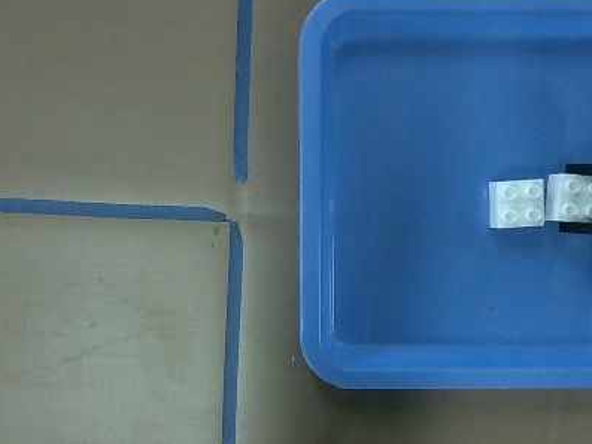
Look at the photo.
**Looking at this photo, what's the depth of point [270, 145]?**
Roughly 0.492 metres.

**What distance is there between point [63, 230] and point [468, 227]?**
Roughly 0.290 metres.

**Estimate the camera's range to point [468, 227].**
Roughly 0.496 metres.

